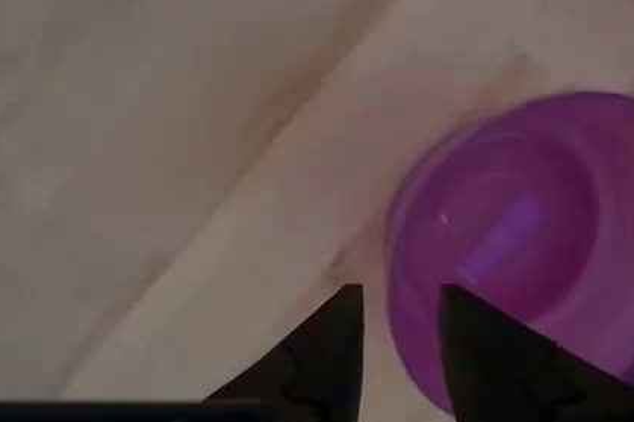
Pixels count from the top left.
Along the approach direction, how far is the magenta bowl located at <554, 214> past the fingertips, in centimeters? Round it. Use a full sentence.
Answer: The gripper's remaining advance to be level with the magenta bowl located at <554, 214> is 9cm.
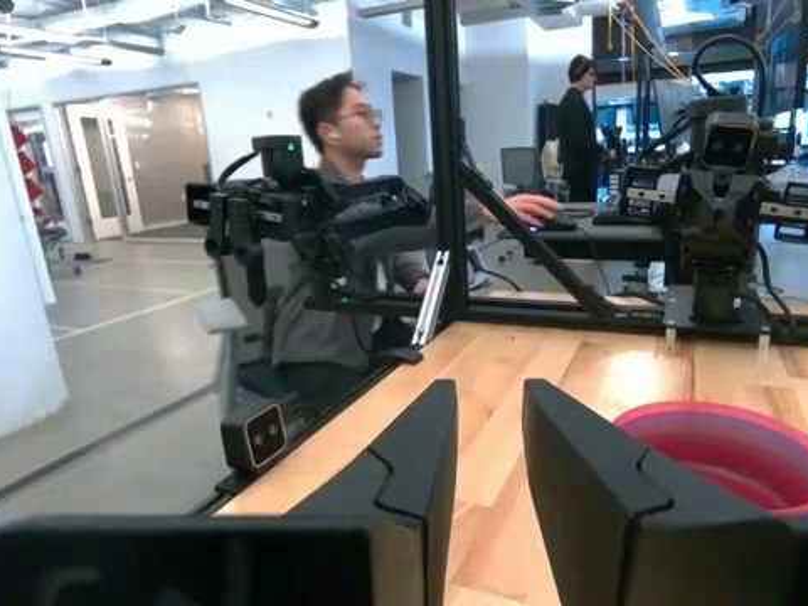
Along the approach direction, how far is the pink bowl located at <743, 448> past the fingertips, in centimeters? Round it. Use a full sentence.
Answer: The gripper's remaining advance to be level with the pink bowl located at <743, 448> is 19cm.
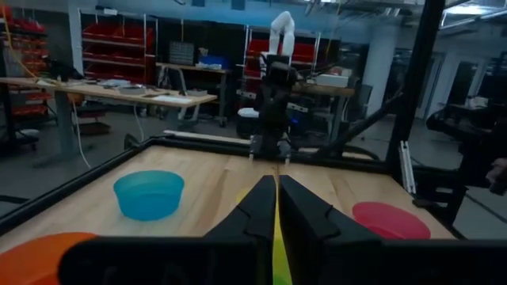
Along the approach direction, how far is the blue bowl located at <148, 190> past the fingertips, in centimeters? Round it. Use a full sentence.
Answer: The gripper's remaining advance to be level with the blue bowl located at <148, 190> is 32cm.
